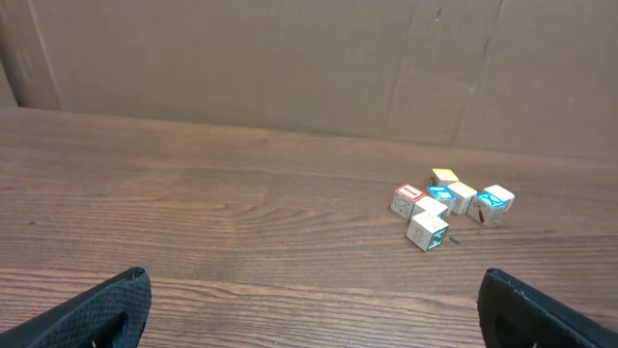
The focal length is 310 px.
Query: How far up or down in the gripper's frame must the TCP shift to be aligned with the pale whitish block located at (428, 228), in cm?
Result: It's 13.5 cm down.
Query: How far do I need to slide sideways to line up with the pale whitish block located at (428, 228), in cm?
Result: Just about 13.1 cm right.
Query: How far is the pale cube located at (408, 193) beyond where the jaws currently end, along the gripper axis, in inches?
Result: Looks like 11.2 in.
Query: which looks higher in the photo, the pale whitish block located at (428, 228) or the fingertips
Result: The pale whitish block located at (428, 228) is higher in the photo.
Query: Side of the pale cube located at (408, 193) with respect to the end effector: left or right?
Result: That's right.
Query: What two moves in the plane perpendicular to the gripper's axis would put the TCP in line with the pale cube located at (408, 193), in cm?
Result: It's 12.7 cm right and 12.8 cm down.
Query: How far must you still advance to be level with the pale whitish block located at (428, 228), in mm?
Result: Something like 217 mm.
